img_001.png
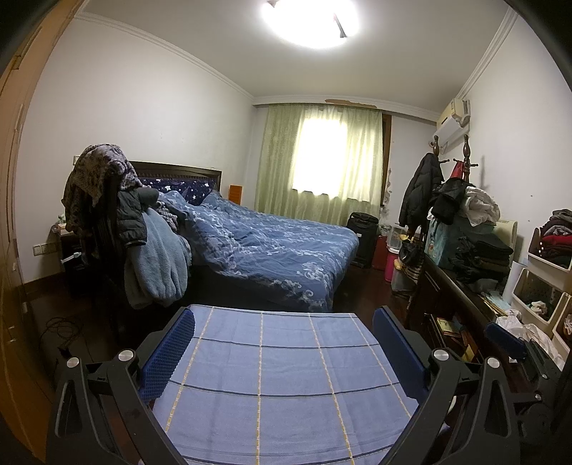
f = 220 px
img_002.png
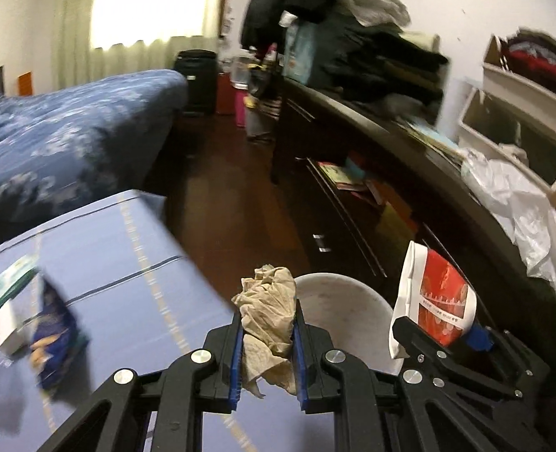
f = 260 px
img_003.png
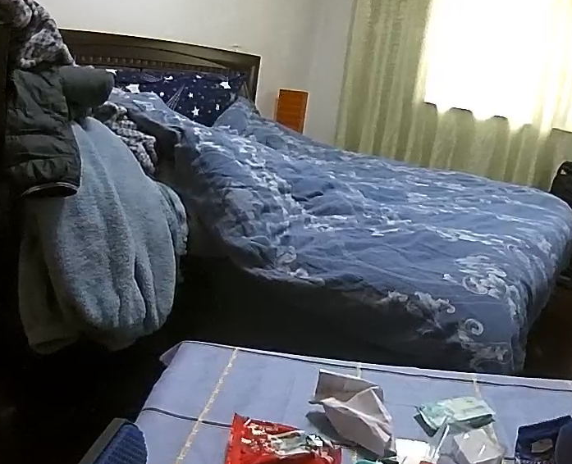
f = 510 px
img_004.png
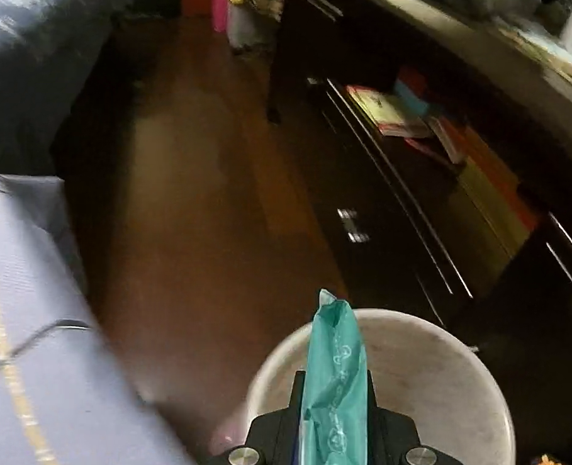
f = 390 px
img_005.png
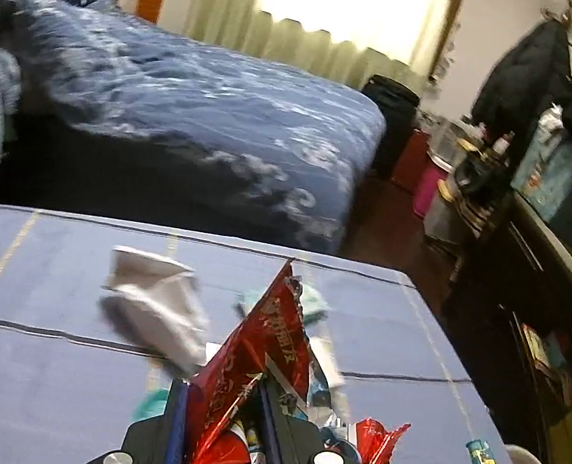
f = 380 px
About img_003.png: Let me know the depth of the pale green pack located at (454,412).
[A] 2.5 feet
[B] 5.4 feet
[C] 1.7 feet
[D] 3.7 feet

[C]

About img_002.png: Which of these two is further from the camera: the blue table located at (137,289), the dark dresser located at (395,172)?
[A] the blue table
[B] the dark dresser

[B]

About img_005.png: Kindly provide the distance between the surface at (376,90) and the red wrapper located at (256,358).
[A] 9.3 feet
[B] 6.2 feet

[A]

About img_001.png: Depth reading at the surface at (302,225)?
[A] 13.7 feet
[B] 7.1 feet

[B]

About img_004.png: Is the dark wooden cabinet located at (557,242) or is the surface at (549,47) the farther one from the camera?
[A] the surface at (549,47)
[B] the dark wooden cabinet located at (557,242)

[A]

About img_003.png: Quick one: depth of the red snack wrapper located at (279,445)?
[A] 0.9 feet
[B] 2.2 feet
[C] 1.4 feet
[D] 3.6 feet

[C]

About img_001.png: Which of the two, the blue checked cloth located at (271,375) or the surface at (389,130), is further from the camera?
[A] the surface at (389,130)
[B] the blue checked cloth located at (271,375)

[A]

